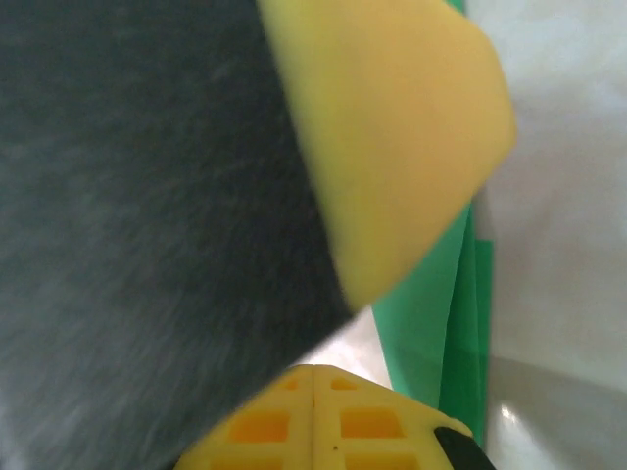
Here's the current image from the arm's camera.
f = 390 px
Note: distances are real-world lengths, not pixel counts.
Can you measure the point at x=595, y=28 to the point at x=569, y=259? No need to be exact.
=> ~5 centimeters
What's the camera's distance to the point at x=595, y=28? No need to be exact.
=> ~8 centimeters
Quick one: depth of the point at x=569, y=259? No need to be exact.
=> ~8 centimeters
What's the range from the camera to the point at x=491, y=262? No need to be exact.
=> ~10 centimeters
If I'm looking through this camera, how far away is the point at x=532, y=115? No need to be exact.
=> ~9 centimeters
